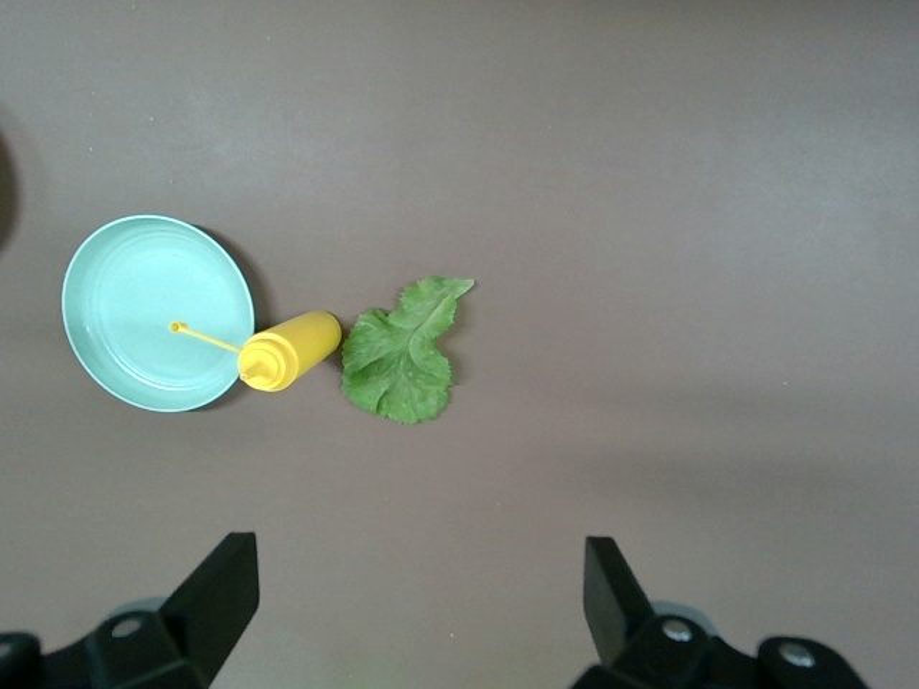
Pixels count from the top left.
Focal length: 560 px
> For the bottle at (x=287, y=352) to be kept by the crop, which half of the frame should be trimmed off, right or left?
right
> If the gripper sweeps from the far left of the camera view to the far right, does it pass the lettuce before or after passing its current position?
before
